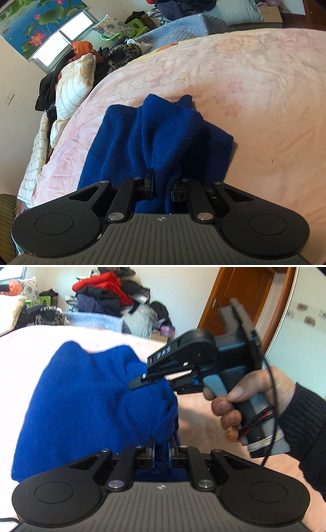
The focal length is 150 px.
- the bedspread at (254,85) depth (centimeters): 17.4
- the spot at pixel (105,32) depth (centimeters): 153.7
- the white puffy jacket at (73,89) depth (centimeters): 54.8
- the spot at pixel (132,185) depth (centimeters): 8.7
